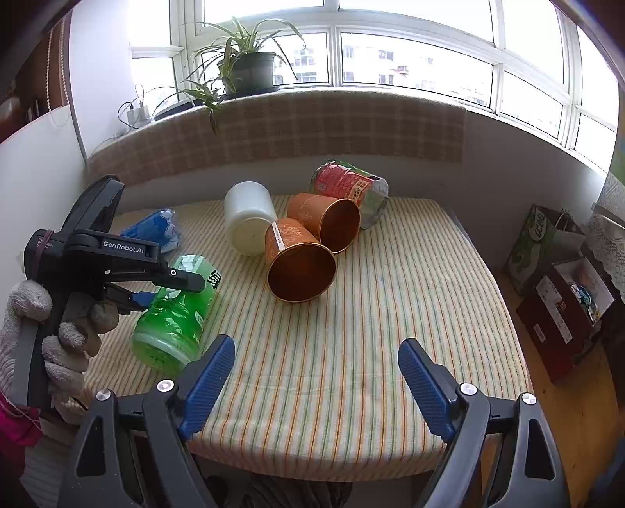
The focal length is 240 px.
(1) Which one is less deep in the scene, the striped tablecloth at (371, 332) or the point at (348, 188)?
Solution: the striped tablecloth
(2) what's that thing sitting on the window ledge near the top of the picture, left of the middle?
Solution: it's a plant with long thin leaves in a dark pot.
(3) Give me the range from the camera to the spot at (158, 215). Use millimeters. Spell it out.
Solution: three hundred two millimetres
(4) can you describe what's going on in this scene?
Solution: a gloved hand is using a black gripper tool to hold a green container at a table with a striped cloth. several other cups and containers are grouped toward the back of the table. behind it there's a curved row of windows, with boxes on the floor to the right.
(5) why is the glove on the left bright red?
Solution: the glove isn't bright red, it's a greyish white knit.
